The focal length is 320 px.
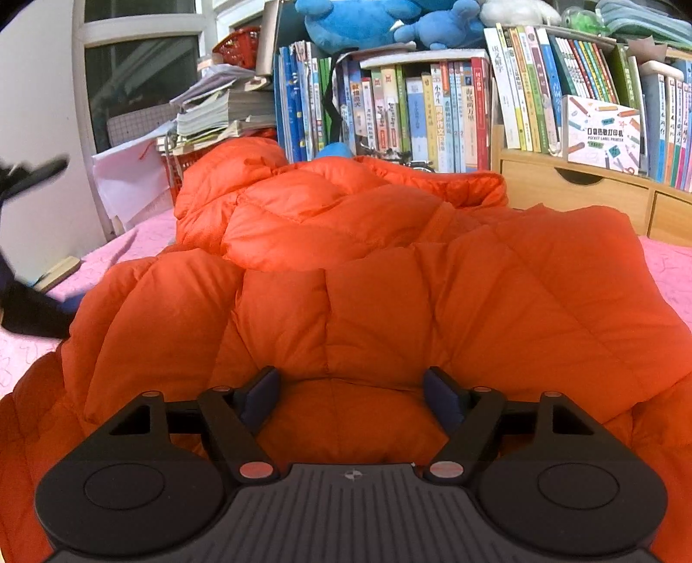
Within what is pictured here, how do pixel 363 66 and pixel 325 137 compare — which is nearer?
pixel 363 66

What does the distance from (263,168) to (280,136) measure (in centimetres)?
29.9

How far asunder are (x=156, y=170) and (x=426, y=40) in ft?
2.153

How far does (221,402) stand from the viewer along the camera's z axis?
0.082m

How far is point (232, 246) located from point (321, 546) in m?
0.233

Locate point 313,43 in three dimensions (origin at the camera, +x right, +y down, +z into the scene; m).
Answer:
(-0.067, -0.422, 0.415)

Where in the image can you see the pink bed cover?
[666, 269]

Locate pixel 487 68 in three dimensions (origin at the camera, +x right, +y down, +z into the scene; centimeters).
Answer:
(18.7, -31.9, 34.1)

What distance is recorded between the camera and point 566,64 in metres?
0.307

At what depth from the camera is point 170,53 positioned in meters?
0.579

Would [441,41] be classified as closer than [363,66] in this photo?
Yes

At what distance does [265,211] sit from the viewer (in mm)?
240

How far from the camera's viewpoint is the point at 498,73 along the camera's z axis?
1.214ft

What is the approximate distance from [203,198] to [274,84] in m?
0.337

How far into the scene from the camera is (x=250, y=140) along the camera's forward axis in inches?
11.75

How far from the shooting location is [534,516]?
1.57 inches

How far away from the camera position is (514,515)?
0.041 metres

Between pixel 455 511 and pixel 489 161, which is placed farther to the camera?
pixel 489 161
